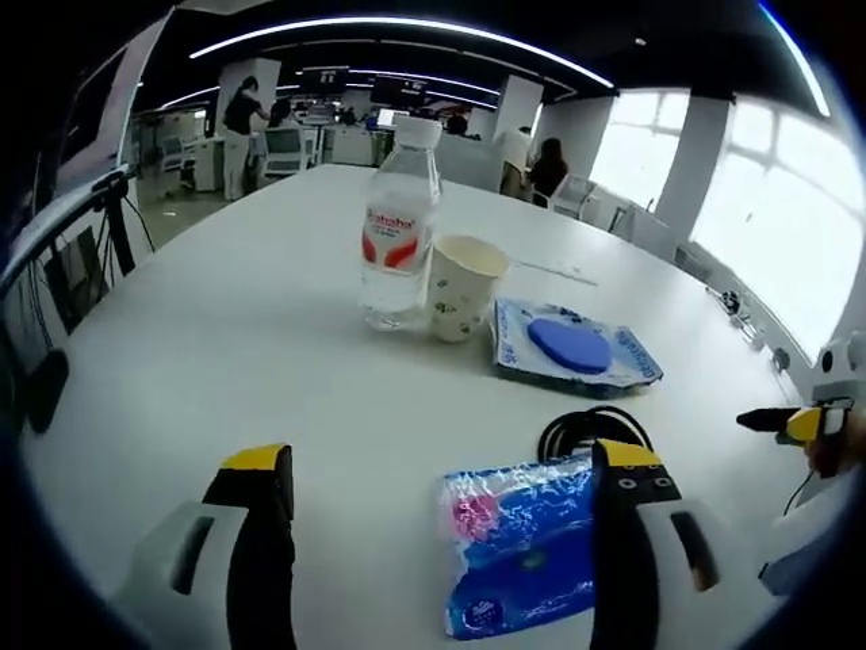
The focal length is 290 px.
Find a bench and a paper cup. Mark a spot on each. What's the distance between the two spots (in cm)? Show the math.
Bench: at (203, 352), depth ≈ 17.8 cm
Paper cup: at (464, 286), depth ≈ 21.5 cm
Offset across the image ≈ 22.5 cm
Depth offset = 21.5 − 17.8 = 3.7 cm
Straight-line distance = √(offset across the image² + depth offset²) = √(22.5² + 3.7²) = 22.8 cm
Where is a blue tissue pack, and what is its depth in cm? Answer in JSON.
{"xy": [521, 549], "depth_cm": 10.7}
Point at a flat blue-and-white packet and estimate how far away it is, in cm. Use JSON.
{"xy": [571, 350], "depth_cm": 27.0}
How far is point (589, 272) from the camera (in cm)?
51.2
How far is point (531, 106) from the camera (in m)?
4.241
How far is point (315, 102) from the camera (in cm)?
243.1
